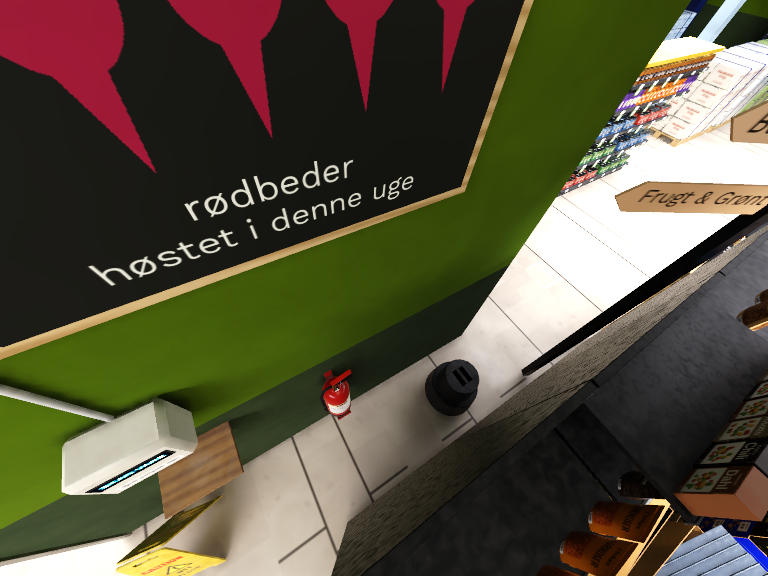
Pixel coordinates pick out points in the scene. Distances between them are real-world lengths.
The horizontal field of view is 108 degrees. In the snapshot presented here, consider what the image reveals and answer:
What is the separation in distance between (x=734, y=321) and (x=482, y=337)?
1715 mm

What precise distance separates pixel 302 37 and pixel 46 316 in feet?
2.149

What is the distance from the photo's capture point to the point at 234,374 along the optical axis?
1.057 meters

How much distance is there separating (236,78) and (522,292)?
3.281 meters

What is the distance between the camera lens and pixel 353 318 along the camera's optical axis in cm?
124.1

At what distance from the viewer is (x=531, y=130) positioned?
920 mm

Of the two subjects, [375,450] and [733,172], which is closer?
[375,450]

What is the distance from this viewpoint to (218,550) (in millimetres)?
1789

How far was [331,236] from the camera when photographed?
752mm

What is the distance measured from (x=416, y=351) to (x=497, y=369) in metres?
0.883

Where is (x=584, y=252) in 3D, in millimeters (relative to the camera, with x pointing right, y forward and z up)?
(2557, 3596, 453)

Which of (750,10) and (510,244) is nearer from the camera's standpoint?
(510,244)

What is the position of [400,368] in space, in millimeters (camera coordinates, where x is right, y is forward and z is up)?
(143, 2440, -697)

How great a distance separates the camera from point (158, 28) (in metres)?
0.336

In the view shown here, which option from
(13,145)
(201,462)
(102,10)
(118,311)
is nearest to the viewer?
(102,10)

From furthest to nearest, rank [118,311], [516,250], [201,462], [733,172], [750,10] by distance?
[750,10] → [733,172] → [516,250] → [201,462] → [118,311]

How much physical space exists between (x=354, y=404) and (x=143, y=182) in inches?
87.51

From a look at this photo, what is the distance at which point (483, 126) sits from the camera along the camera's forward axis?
0.751m

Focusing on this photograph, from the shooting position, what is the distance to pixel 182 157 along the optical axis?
44.4cm

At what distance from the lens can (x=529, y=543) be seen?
2.961ft

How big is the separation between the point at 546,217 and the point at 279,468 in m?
4.251

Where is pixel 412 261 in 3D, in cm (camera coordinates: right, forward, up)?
(11.6, 114.4, 10.8)

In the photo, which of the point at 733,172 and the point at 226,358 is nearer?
the point at 226,358
